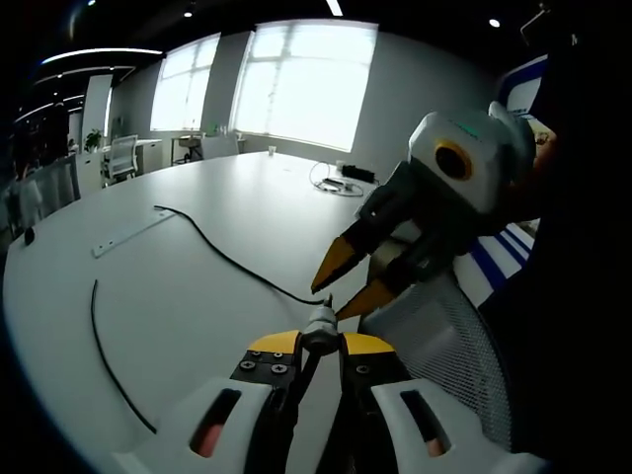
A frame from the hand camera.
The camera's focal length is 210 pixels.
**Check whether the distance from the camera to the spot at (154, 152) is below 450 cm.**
yes

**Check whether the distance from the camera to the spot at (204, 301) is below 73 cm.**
yes

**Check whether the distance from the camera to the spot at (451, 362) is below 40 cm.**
yes

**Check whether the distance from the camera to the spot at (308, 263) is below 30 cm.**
no

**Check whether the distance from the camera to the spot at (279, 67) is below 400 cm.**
yes

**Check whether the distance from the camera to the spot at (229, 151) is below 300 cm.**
yes

